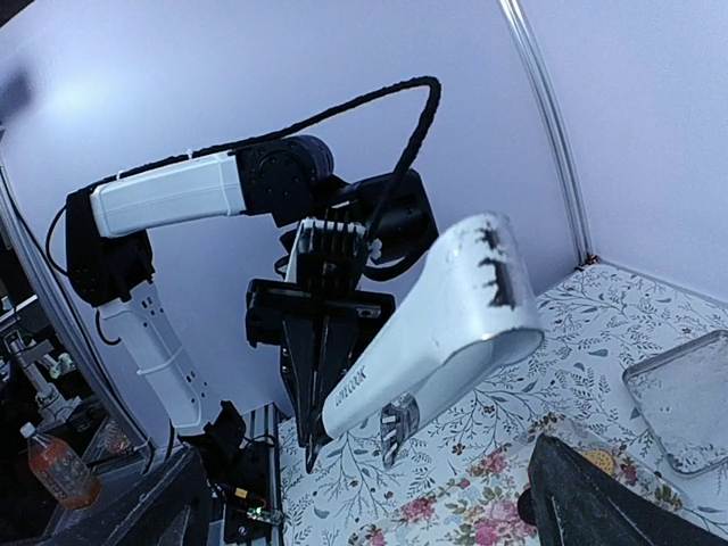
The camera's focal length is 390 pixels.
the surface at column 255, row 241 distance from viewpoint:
64.0 cm.
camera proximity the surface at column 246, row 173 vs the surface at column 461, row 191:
The surface at column 246, row 173.
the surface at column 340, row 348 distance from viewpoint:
23.3 cm.
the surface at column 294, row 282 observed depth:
25.7 cm.
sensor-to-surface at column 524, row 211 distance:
72.8 cm.
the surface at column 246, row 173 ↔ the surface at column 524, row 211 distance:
60.3 cm.
